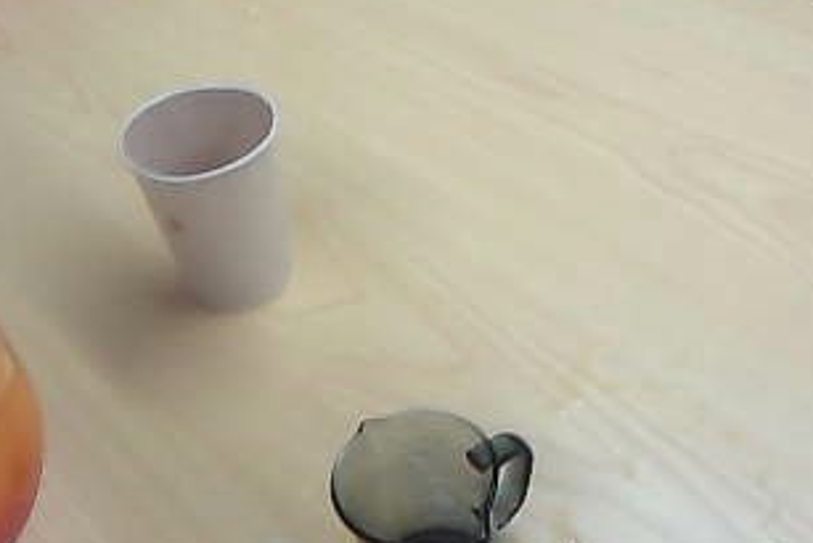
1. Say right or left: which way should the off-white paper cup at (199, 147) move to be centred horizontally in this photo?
right
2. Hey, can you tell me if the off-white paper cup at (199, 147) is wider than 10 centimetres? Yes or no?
no
